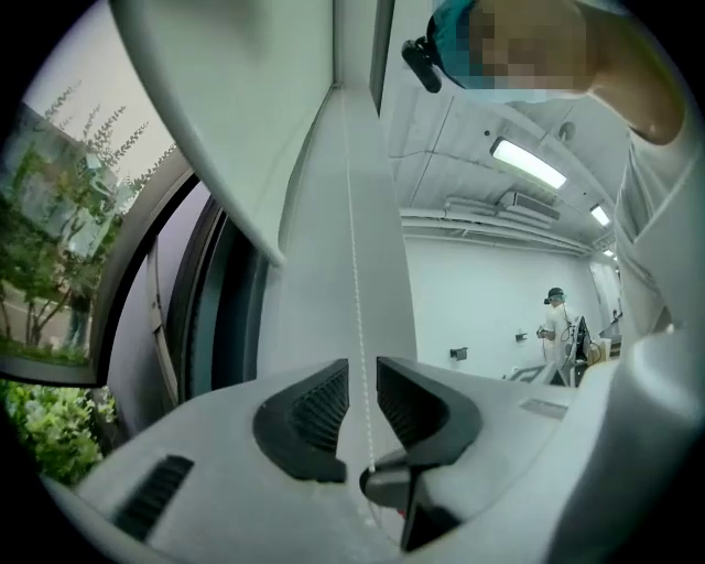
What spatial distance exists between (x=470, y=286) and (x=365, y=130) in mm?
2057

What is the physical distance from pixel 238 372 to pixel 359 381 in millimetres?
157

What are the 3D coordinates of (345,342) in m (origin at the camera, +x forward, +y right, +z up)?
(0.219, -0.014, -0.083)

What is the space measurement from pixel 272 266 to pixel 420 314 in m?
1.722

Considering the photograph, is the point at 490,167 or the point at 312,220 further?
the point at 490,167

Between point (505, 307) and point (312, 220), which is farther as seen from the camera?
point (505, 307)

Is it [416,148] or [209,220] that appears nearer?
[209,220]

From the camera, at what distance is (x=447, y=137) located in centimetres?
108.1

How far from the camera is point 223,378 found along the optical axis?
0.531 feet

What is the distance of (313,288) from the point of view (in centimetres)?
24.4

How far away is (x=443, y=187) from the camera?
5.269ft

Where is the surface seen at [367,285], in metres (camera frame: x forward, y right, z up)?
(0.247, 0.018, -0.007)

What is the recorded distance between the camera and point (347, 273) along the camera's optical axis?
9.94 inches

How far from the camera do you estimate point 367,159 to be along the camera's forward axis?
1.146ft

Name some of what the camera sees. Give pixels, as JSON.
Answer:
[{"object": "bead chain", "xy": [355, 272]}]

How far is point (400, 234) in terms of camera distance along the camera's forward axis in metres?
0.279

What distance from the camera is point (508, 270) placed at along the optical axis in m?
1.893

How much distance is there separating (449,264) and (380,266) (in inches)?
78.95
